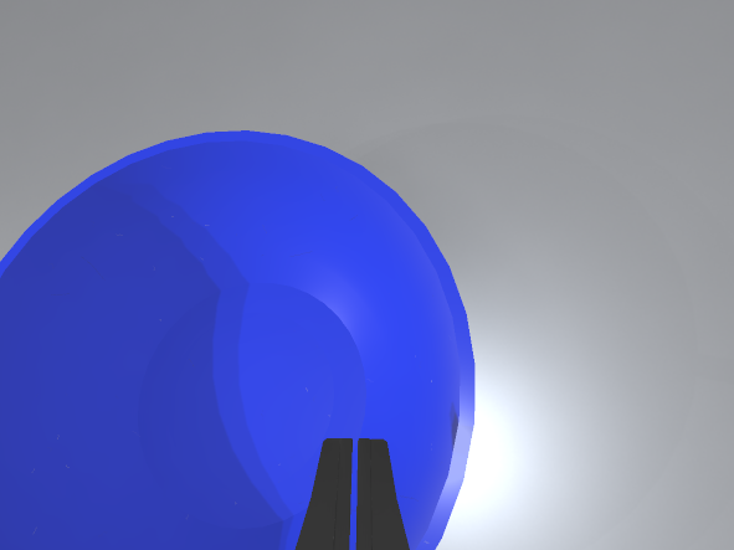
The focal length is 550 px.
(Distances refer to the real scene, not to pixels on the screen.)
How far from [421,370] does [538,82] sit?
0.101 meters

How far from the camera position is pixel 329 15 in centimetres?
19.9

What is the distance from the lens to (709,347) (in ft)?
0.458

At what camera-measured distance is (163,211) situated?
15.7 centimetres

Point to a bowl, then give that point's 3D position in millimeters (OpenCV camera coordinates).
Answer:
(212, 364), at (-45, 26, 161)

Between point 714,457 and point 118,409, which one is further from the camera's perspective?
point 118,409

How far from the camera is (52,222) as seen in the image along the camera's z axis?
0.145 m

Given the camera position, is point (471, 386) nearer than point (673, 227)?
Yes

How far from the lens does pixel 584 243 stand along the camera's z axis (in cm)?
15.4

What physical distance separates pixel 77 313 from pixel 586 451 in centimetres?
14.2

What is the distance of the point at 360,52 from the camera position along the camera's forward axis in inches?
7.51

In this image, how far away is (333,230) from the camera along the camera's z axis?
0.150 meters

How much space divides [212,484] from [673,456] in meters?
0.118

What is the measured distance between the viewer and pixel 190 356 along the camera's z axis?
0.163 m

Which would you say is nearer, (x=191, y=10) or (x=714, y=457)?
(x=714, y=457)

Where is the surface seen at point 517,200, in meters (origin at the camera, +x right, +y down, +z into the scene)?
(0.044, -0.022, 0.162)

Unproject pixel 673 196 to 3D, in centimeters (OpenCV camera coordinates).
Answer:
(8.6, -2.2, 15.4)

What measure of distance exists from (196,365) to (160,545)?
0.047 metres
